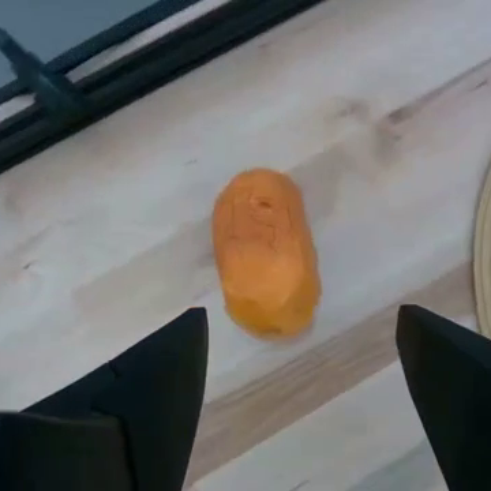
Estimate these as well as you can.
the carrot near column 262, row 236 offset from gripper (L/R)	10 mm left
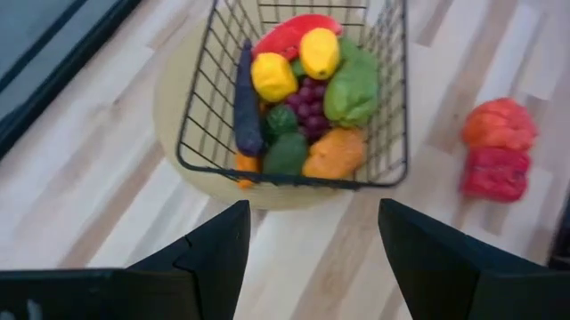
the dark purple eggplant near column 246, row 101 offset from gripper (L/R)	63 mm left
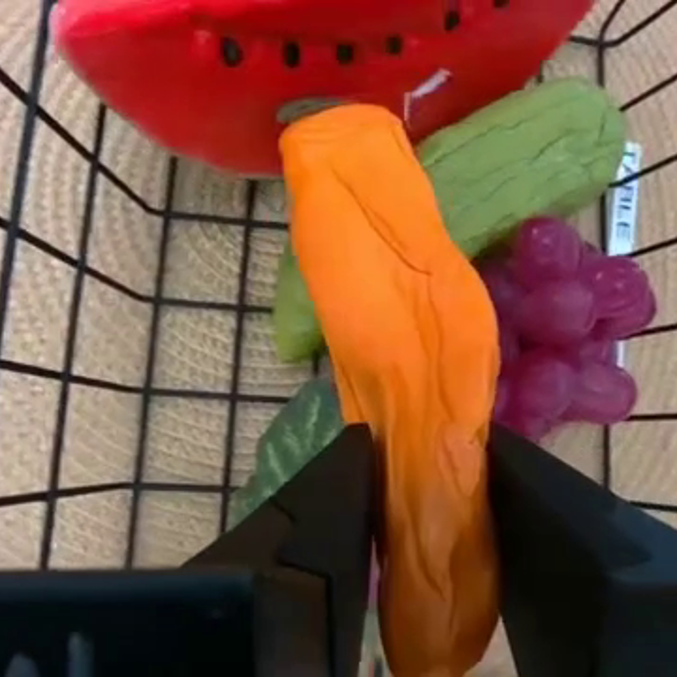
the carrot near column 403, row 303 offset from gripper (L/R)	4 mm left
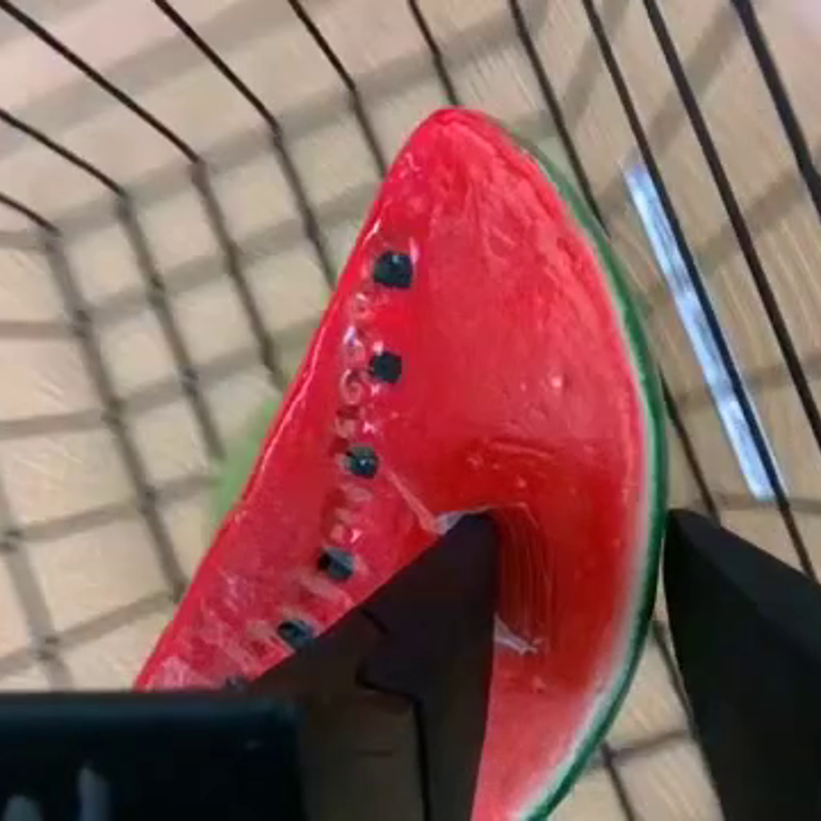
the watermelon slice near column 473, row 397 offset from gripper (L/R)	15 mm left
